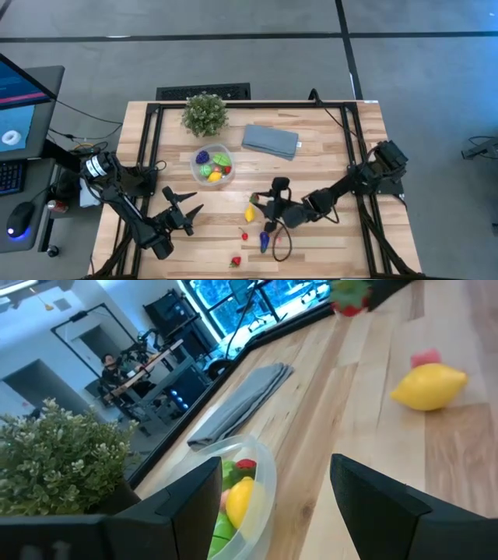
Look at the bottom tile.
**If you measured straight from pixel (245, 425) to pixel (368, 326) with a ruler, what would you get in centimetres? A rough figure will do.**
30 cm

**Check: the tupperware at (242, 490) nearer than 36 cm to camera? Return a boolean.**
true

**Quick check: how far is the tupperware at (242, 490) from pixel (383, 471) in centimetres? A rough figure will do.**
13 cm

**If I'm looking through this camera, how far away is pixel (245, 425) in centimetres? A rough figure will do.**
45 cm

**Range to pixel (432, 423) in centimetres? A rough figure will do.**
24 cm

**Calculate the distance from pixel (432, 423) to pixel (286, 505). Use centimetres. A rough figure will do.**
16 cm

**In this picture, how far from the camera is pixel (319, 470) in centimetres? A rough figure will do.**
27 cm

